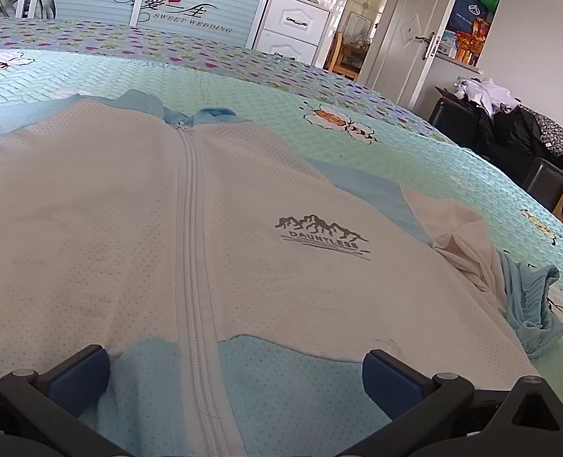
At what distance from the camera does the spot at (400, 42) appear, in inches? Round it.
Around 103 in.
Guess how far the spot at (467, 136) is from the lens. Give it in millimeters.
Looks like 1684 mm.
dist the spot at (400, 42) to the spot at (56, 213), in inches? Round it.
Somewhere around 118 in.
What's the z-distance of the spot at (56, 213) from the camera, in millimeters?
176 mm.
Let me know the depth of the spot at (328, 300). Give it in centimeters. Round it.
That's 19 cm.
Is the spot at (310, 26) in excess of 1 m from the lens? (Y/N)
Y
